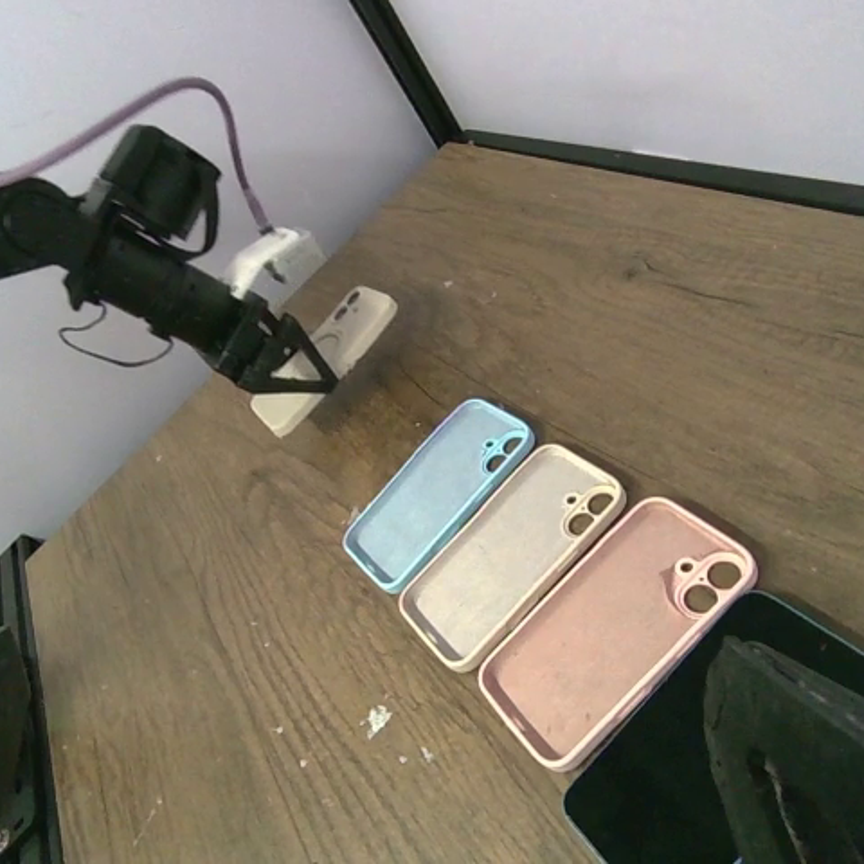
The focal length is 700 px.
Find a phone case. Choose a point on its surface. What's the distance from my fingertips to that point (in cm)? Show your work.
Where the fingertips would meet: pixel (378, 685), depth ≈ 9.5 cm
Phone case: pixel (553, 508), depth ≈ 44.5 cm
Forward = object depth − fingertip depth = 44.5 − 9.5 = 35.0 cm
Right of the fingertips ≈ 11.6 cm
Down from the fingertips ≈ 1.4 cm
Straight-line distance = √(forward² + right² + down²) = √(35.0² + 11.6² + 1.4²) = 36.9 cm
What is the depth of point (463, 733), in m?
0.396
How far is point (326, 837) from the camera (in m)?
0.405
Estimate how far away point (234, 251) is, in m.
0.844
